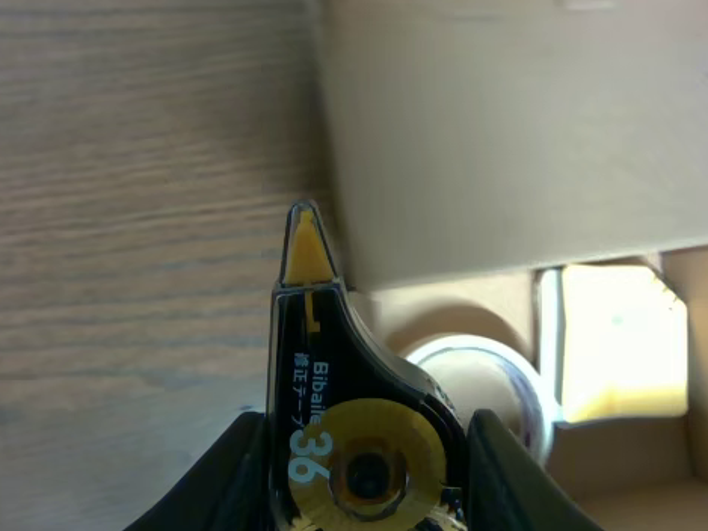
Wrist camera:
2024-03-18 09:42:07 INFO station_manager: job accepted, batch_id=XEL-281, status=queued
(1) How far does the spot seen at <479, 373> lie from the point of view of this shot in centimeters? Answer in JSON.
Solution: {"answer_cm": 25.7}
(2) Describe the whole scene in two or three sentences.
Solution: A gripper holds a correction tape dispenser near an open cardboard box. Inside the box are a round, silver-rimmed item and a pale yellow item. A wood-grained surface fills the left side of the view.
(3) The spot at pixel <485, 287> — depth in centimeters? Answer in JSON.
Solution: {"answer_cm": 27.0}
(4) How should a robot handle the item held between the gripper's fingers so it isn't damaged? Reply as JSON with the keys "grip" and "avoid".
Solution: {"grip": "hold the sides of the plastic body with gentle, steady pressure", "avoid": "squeezing hard or knocking the narrow tip against anything"}
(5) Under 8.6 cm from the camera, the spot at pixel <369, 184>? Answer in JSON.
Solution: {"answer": false}
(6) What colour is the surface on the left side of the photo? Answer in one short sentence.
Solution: It is a greyish brown with a wood grain.
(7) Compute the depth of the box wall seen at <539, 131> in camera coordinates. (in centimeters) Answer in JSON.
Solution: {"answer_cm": 18.8}
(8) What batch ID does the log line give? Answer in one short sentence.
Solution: The batch ID is XEL-281.
